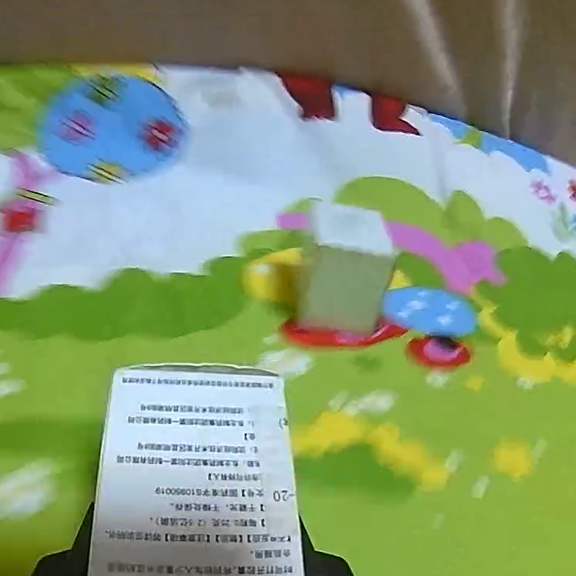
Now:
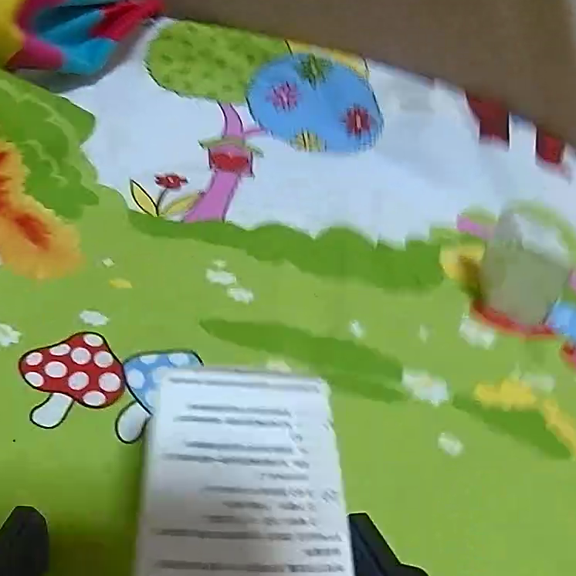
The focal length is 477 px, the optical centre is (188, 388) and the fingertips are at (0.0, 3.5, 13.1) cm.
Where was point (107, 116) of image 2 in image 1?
out of view
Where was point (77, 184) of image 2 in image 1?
out of view
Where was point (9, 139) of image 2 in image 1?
out of view
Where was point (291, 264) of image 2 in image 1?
[67, 334]
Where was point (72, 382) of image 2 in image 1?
out of view
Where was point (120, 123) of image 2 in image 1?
out of view
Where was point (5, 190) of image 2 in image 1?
out of view
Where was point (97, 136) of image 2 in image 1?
out of view
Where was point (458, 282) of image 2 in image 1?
[267, 301]
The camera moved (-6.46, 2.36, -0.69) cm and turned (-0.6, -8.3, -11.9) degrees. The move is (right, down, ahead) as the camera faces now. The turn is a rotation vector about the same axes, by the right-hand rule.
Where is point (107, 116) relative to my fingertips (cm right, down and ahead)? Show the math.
Same point in image 1: out of view, so can't triangulate
Estimated depth ≈ 25.9 cm
Right of the camera ≈ -5.1 cm
Down from the camera ≈ -17.0 cm
From the fingertips = (right, down, depth) - fingertips = (-5.1, -17.0, 25.9) - (0.0, 3.5, 13.1) = (-5.1, -20.5, 12.8) cm
Would closing now pinch that exact spot? no
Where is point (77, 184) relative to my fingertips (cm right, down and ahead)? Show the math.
Same point in image 1: out of view, so can't triangulate
Estimated depth ≈ 22.0 cm
Right of the camera ≈ -5.6 cm
Down from the camera ≈ -10.3 cm
From the fingertips = (right, down, depth) - fingertips = (-5.6, -10.3, 22.0) - (0.0, 3.5, 13.1) = (-5.6, -13.8, 8.9) cm
Would closing now pinch that exact spot? no
